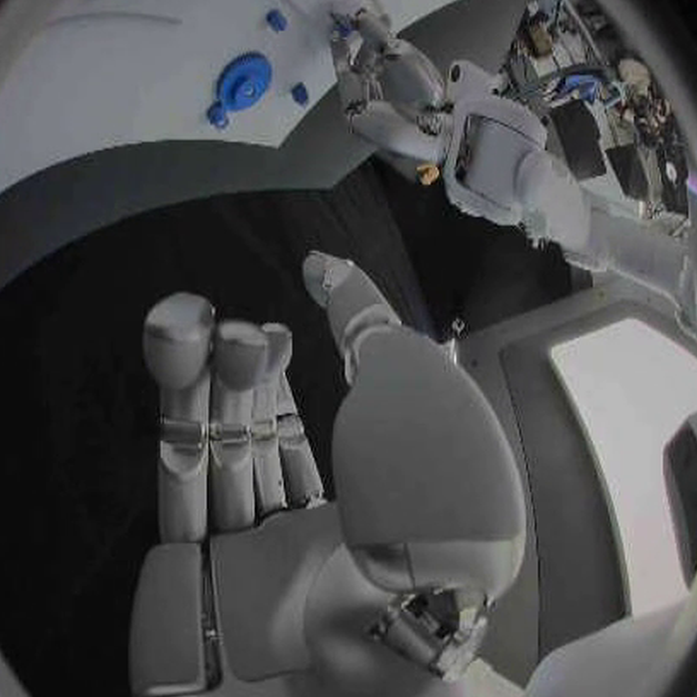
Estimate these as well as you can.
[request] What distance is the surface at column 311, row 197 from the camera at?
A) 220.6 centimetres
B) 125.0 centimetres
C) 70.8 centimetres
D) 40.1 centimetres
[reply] B) 125.0 centimetres
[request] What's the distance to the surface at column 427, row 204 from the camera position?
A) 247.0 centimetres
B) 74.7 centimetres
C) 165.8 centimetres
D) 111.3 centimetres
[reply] A) 247.0 centimetres
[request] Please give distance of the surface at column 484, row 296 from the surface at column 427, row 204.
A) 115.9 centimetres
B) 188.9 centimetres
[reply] A) 115.9 centimetres
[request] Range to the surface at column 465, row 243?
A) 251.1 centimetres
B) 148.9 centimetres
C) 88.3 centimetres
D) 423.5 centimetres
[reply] A) 251.1 centimetres
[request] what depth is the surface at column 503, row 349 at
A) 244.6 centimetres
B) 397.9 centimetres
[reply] A) 244.6 centimetres
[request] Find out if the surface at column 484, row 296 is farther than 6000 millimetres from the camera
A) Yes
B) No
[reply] B) No
